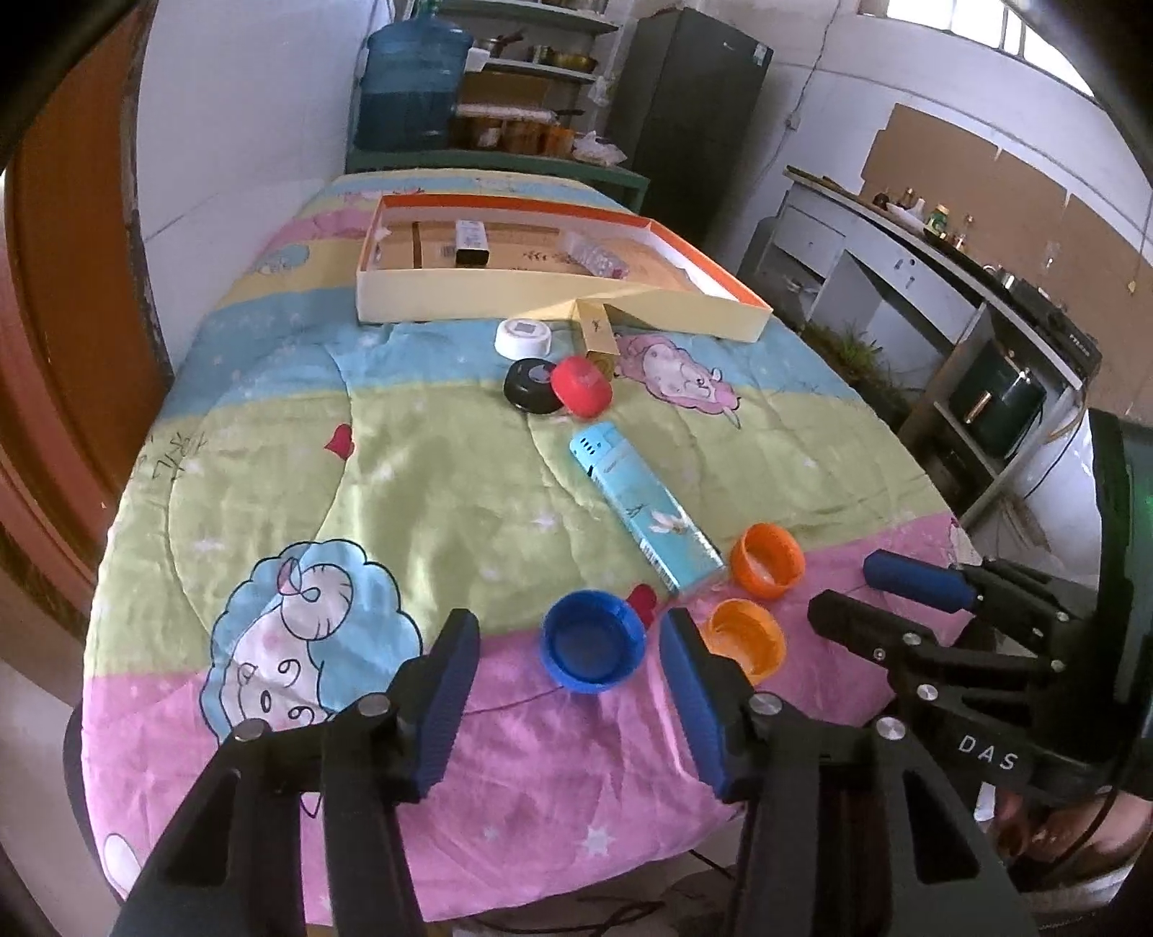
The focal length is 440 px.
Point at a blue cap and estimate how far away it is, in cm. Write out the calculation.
Position in the image: (590, 636)
Endpoints: (541, 641), (644, 641)
Apparent size = 644 - 541 = 103 px
Physical size ≈ 3.0 cm
Depth = focal length × physical size / apparent size = 440 × 3.0 / 103 = 12.8 cm
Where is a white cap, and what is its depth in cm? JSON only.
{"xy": [518, 336], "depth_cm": 21.7}
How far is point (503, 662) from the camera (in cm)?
12.3
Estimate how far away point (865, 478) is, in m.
0.237
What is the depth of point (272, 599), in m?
0.113
